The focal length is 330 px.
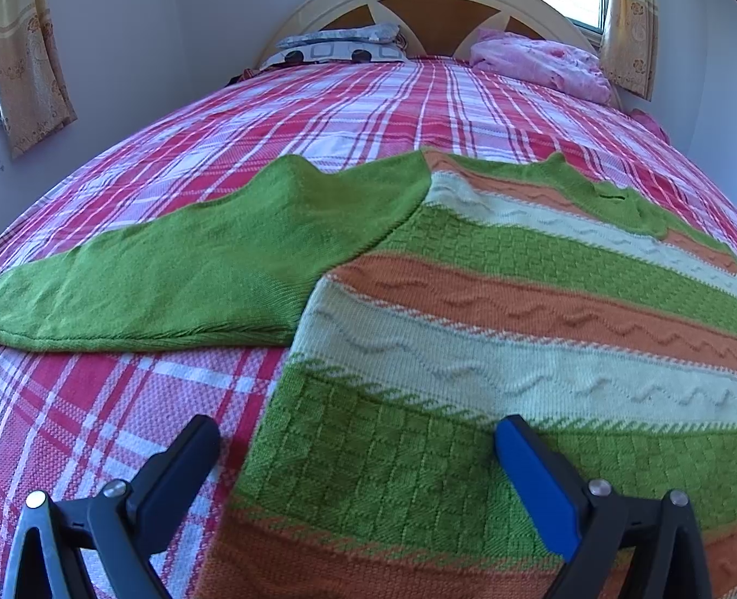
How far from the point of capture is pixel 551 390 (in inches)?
4.29

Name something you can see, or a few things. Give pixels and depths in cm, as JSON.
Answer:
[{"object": "sweater", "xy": [473, 364], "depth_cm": 11.9}, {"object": "bedspread", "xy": [94, 413], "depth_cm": 10.5}]

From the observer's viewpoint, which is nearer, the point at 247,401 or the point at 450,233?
the point at 247,401

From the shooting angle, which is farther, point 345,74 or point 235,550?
point 345,74

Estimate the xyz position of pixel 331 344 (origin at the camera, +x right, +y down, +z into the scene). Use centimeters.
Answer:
(-1.3, 1.6, 11.5)

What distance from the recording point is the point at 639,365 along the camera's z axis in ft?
0.366

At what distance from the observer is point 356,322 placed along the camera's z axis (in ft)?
0.411

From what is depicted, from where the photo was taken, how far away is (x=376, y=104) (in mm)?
425

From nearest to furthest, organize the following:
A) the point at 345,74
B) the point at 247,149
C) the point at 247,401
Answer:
the point at 247,401 < the point at 247,149 < the point at 345,74

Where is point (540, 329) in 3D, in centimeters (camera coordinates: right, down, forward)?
(7.4, 1.2, 13.0)

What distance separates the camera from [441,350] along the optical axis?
12.4 centimetres

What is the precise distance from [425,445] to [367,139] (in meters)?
0.291

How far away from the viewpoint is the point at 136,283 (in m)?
0.163

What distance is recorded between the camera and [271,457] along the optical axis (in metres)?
0.088

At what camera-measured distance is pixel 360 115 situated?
1.205 ft

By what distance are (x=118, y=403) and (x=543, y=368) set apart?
180 millimetres

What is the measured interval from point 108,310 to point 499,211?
248mm

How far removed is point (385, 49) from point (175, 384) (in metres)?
1.422
